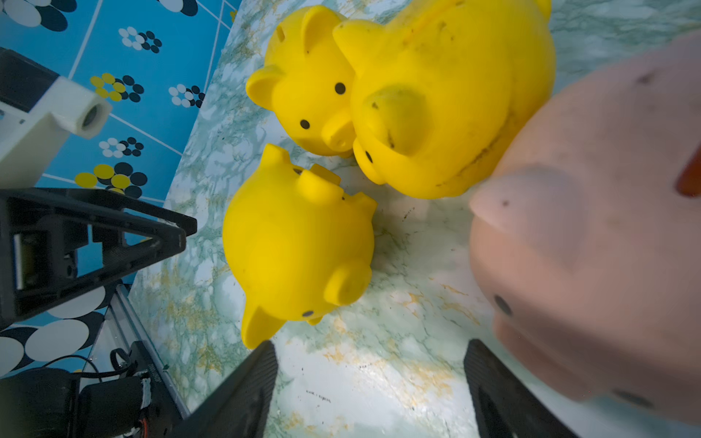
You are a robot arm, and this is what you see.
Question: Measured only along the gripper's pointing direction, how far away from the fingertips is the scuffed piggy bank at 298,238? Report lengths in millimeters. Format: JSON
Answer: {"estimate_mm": 55}

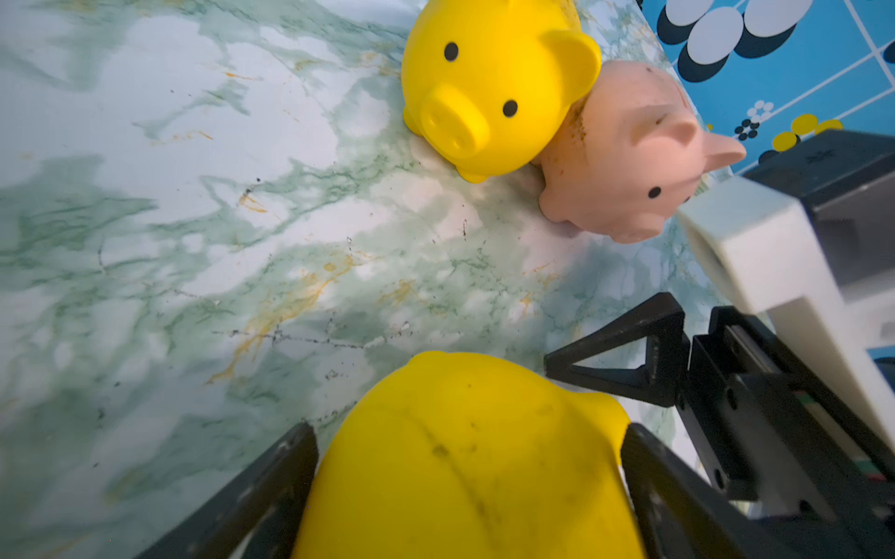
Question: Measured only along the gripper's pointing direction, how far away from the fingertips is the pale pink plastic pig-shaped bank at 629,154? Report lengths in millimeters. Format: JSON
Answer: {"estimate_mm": 131}

